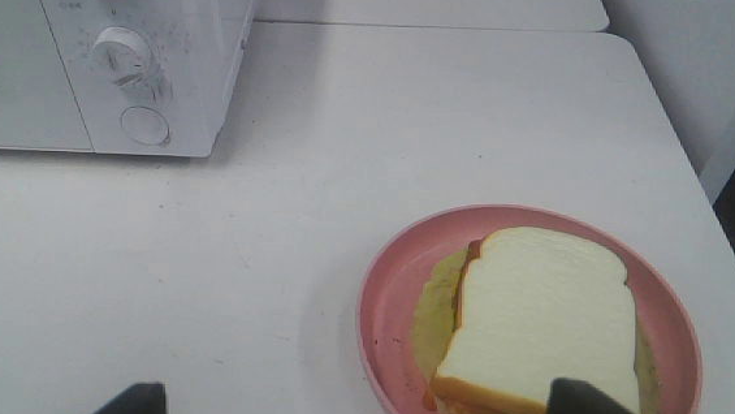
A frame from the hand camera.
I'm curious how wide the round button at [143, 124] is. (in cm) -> around 3.6 cm
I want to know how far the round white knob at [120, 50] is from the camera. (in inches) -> around 17.0 in
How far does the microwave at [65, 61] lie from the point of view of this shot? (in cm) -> around 45.9 cm
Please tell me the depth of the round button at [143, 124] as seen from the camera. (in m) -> around 0.496 m
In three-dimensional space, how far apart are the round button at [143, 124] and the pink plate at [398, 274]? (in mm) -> around 228 mm
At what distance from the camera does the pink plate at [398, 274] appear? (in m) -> around 0.440 m
